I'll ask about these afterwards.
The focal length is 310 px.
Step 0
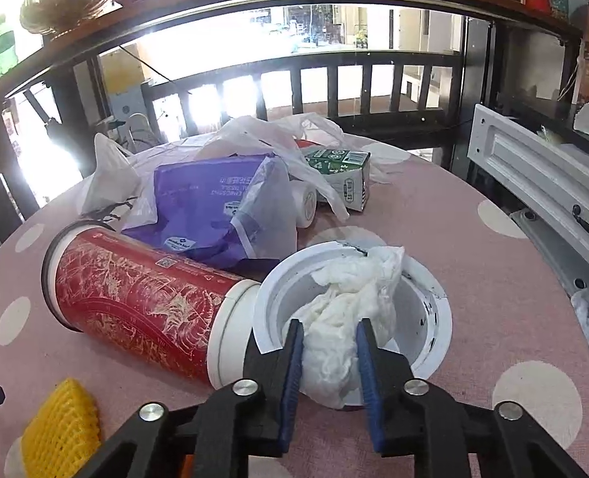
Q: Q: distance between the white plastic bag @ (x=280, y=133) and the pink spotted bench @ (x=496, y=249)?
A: 0.226 m
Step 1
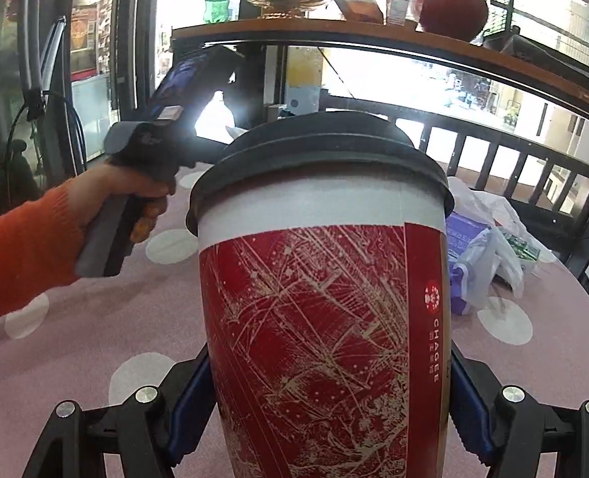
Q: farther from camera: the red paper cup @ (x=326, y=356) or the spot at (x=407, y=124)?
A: The spot at (x=407, y=124)
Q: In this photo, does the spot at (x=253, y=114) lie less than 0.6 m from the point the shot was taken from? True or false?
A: False
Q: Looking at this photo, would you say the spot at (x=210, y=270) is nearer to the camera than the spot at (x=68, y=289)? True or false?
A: True
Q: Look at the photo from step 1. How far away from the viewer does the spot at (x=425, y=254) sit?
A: 0.072 m
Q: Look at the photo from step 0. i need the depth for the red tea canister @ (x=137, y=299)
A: 0.149 m
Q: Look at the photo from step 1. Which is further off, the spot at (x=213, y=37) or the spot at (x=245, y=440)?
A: The spot at (x=213, y=37)
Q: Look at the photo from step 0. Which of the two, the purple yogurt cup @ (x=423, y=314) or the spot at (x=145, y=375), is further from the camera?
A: The spot at (x=145, y=375)
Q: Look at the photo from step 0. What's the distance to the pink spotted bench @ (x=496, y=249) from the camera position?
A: 0.232 m
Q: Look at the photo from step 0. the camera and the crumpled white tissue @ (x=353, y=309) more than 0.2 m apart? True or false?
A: False
